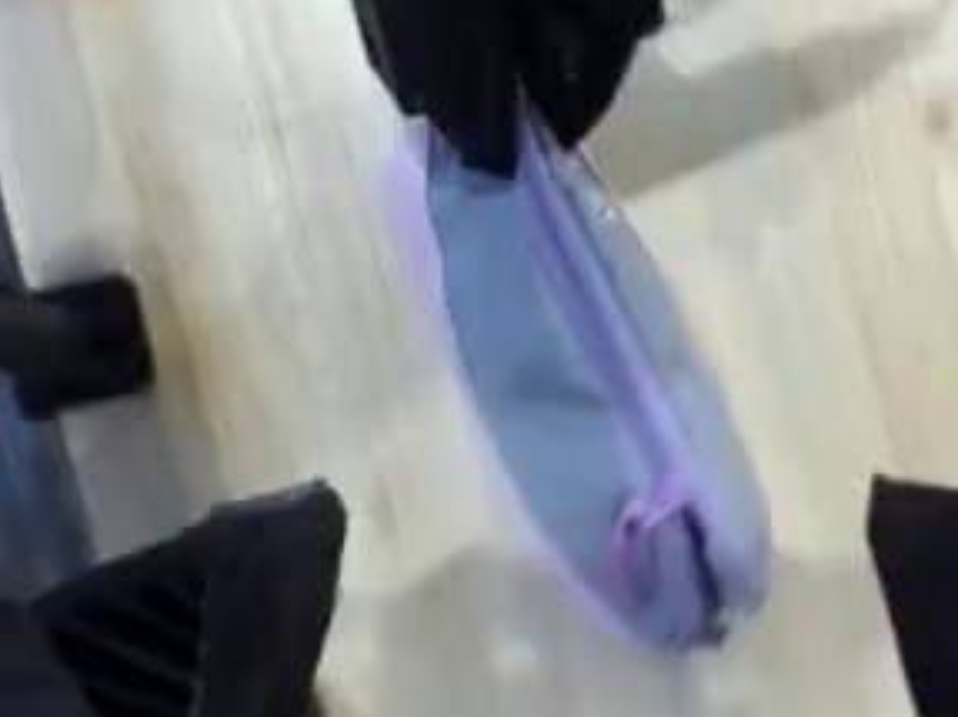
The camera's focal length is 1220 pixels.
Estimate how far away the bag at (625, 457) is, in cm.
41.4
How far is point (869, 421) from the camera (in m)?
0.485
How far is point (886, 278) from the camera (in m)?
0.485
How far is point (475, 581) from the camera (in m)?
0.481
